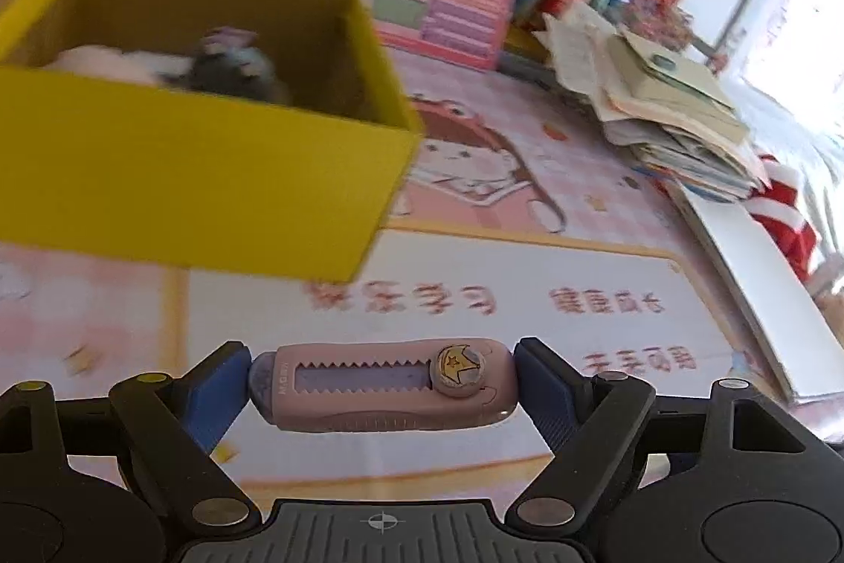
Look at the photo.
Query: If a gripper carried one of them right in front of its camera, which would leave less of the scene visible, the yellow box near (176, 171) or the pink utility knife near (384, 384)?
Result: the yellow box
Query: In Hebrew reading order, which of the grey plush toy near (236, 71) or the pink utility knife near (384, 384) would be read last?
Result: the grey plush toy
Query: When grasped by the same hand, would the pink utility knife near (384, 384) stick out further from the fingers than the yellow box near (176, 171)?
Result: no
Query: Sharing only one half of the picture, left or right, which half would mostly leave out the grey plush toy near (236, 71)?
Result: right
